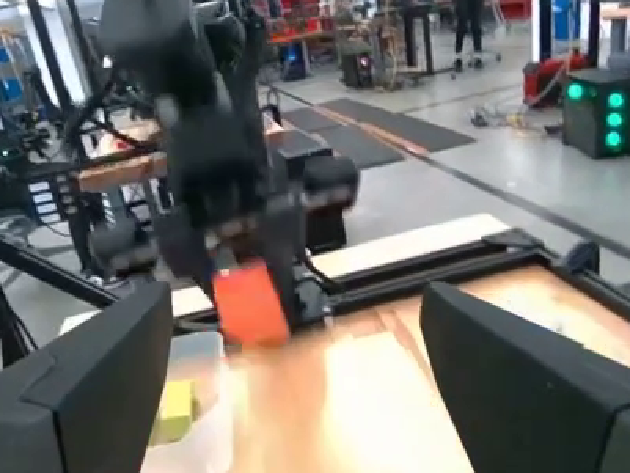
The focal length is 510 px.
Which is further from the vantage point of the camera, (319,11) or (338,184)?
(319,11)

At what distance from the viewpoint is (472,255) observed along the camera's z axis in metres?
0.769

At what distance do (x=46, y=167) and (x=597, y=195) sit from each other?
2790 millimetres

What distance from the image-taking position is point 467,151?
3.911 m

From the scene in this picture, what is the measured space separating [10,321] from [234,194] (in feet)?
1.471

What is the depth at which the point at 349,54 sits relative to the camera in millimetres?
5921

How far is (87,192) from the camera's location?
185.0 cm

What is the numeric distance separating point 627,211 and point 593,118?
0.939 meters

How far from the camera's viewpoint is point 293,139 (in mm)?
2821

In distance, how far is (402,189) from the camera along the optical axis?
11.214 feet

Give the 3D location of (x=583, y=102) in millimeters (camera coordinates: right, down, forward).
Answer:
(1737, -875, 3478)

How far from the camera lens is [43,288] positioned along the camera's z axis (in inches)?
103.09

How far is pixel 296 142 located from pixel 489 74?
403.2 centimetres

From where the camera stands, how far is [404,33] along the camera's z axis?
5.880 metres

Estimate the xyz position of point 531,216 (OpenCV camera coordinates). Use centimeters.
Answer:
(113.3, -11.1, 281.8)

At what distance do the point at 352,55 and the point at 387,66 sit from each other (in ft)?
1.399

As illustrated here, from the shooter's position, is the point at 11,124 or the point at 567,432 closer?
the point at 567,432

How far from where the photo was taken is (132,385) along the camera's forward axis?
0.270ft

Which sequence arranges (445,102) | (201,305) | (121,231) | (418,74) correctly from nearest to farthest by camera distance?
(121,231) → (201,305) → (445,102) → (418,74)

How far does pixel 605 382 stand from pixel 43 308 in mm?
2741

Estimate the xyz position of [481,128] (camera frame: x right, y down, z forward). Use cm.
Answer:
(137.6, -91.2, 438.8)

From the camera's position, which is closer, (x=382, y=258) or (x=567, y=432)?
(x=567, y=432)

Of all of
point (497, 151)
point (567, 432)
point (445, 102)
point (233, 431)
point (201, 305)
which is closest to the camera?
point (567, 432)
